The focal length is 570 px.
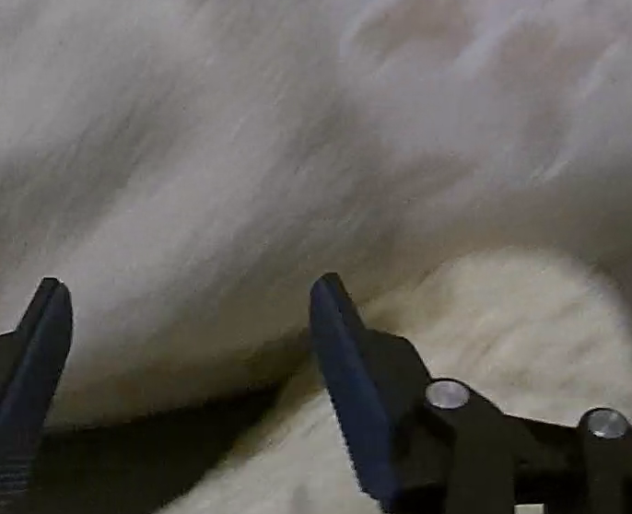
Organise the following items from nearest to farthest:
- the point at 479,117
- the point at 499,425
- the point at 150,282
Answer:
1. the point at 499,425
2. the point at 150,282
3. the point at 479,117

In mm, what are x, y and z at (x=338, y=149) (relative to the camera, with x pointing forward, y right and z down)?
(220, 9, -42)

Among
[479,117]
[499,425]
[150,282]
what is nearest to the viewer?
[499,425]

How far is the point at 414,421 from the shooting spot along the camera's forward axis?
0.084 meters

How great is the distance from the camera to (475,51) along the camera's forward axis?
24.1 cm

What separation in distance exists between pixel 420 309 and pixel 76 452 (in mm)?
146

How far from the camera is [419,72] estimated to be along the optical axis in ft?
0.772

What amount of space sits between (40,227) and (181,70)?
0.089 meters

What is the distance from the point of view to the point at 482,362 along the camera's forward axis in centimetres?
16.7

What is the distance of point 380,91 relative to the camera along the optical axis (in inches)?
9.08

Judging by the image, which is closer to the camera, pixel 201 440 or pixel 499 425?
pixel 499 425

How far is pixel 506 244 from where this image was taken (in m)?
0.218

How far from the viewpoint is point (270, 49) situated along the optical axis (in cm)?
23.5

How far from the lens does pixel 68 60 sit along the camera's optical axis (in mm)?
226

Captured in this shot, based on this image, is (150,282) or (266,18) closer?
(150,282)

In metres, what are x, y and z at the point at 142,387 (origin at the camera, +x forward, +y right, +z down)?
(0.206, -0.063, 0.052)

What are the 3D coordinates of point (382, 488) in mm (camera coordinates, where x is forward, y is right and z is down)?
(79, 11, 35)

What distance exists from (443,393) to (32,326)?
0.234 ft

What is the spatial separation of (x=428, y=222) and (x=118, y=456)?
15.2 centimetres

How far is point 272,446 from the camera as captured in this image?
7.10 inches

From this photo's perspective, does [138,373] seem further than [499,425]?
Yes

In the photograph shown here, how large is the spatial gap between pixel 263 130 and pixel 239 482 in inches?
5.21

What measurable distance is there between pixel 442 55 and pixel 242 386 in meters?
0.164
